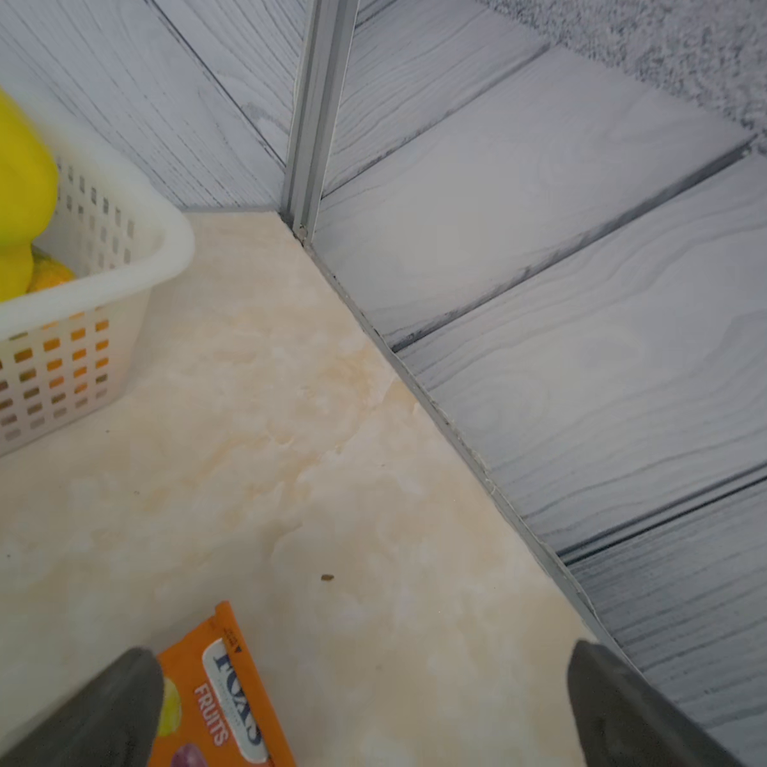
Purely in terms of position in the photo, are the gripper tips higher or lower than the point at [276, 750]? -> higher
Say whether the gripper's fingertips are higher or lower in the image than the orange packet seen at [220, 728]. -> higher
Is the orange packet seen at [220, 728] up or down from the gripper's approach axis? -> down
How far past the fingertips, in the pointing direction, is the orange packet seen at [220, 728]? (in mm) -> 24
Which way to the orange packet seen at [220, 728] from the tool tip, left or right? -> left
